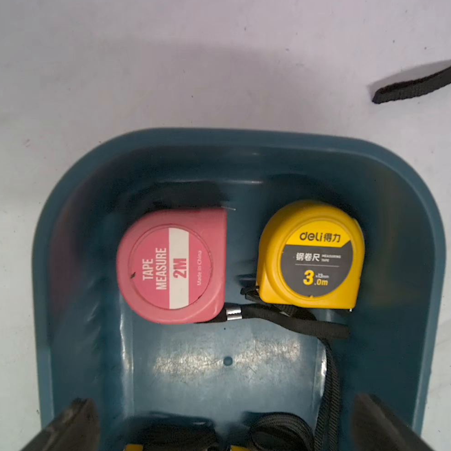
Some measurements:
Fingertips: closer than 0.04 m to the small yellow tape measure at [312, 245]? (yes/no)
no
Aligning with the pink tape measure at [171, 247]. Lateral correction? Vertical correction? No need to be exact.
0.02 m to the left, 0.01 m up
